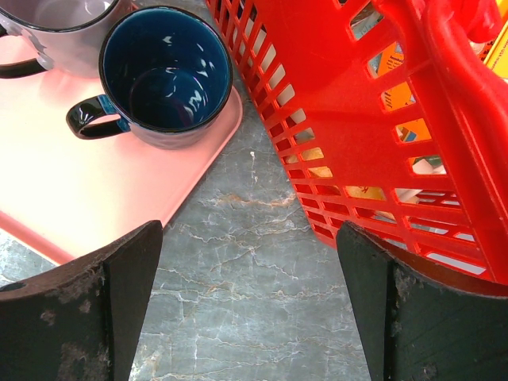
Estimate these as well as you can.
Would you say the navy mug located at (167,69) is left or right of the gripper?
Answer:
left
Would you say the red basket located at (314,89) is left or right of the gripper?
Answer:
right
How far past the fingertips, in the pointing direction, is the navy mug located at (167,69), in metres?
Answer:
roughly 0.184 metres
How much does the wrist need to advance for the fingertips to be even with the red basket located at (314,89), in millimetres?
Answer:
roughly 82 millimetres
